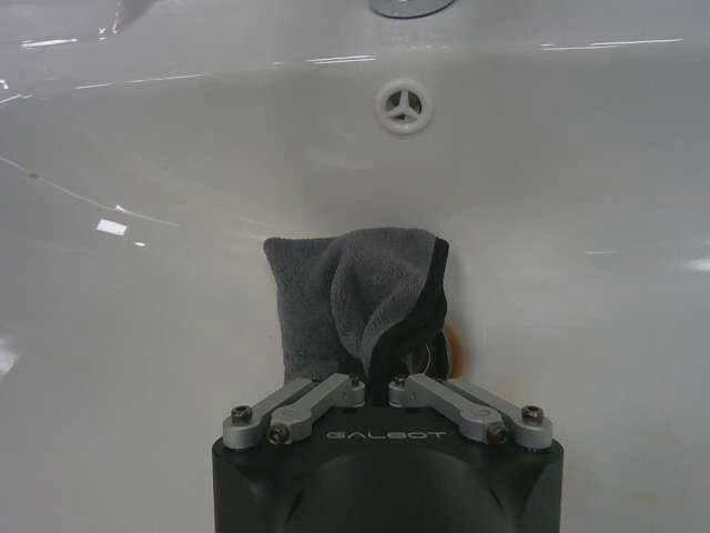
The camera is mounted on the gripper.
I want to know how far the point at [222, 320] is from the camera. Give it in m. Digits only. 0.28
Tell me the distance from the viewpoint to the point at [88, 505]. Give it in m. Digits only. 0.25
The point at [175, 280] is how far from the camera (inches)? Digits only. 11
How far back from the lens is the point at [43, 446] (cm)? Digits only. 27
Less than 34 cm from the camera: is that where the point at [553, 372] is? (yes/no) Yes
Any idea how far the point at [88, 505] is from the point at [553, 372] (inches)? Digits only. 11
